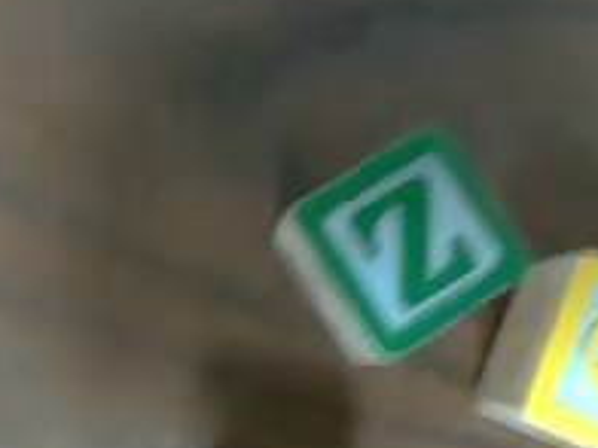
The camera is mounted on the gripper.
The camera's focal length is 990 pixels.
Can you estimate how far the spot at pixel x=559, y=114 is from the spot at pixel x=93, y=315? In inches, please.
3.9 in.
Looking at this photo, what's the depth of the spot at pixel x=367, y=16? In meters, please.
0.198 m.
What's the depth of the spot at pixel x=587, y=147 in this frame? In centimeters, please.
19.9 cm.
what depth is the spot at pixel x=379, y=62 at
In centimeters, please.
19.7 cm.
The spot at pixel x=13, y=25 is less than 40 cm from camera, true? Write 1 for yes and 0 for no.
1
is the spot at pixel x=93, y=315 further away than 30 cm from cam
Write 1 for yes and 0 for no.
0
